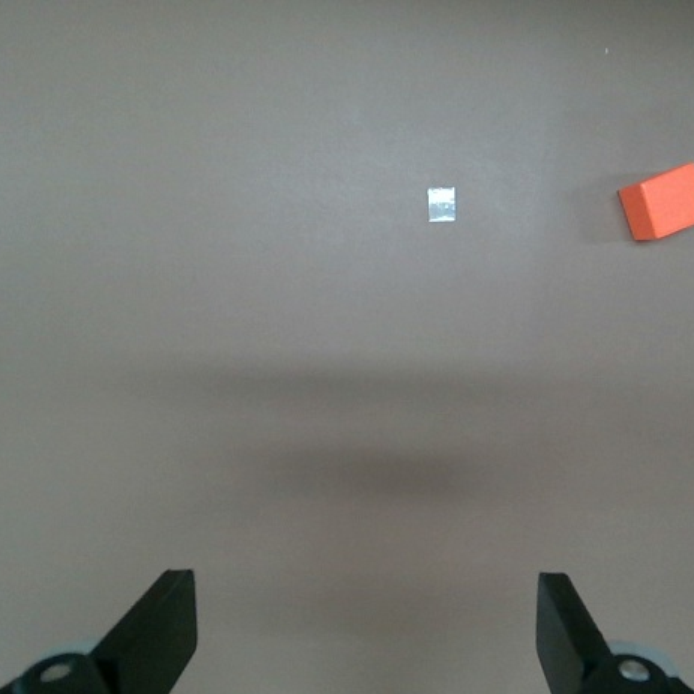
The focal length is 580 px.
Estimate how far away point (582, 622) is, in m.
0.122
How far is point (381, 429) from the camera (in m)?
0.559
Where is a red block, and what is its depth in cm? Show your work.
Location: (664, 203)
Edge pixels: (654, 175), (676, 231)
Size in the image = sqrt((676 - 654)**2 + (231 - 175)**2) = 60 px
Real size ~ 5.1 cm
Distance = focal length * real size / size in the image = 580 * 5.1 / 60 = 49.3 cm
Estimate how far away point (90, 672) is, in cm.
10.4
